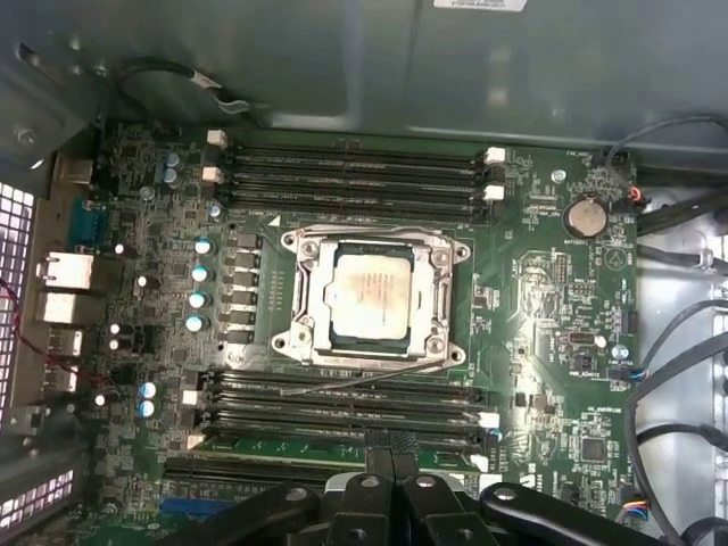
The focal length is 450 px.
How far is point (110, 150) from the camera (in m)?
0.26
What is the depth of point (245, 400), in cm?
23.9
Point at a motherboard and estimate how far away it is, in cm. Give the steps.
Position in the image: (327, 292)
Endpoints: (98, 334), (635, 327)
Size in pixels = √((635 − 98)² + (334 − 327)²) = 537 px
True size ≈ 29.2 cm
Distance = focal length × true size ÷ size in pixels = 450 × 29.2 ÷ 537 = 24.5 cm
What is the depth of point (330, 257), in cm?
24.2
